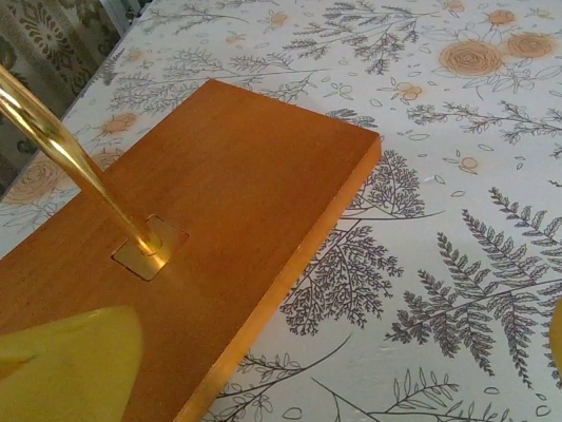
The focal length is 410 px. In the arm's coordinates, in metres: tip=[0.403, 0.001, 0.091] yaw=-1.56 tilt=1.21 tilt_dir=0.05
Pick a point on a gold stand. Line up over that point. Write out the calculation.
Gold stand: at (70, 167)
Where the gripper would land: (365, 407)
Error right in the picture ≈ -0.092 m
Error up in the picture ≈ 0.058 m
Picture right, in the arm's axes = (cos(yaw), sin(yaw)) = (cos(-1.56), sin(-1.56)) = (0.011, -1.000)
Picture up, in the arm's axes = (-sin(yaw), cos(yaw)) = (1.000, 0.011)
Move = error right × picture right + error up × picture up = -0.092 × (0.011, -1.000) + 0.058 × (1.000, 0.011) = (0.057, 0.093) m
Goal = tip + move = (0.403, 0.001) + (0.057, 0.093) = (0.460, 0.094) m
Distance to move = √(0.057² + 0.093²) = 0.109 m
Lined up to begin with (within 0.02 m)? 0.109 ≥ 0.02, so no
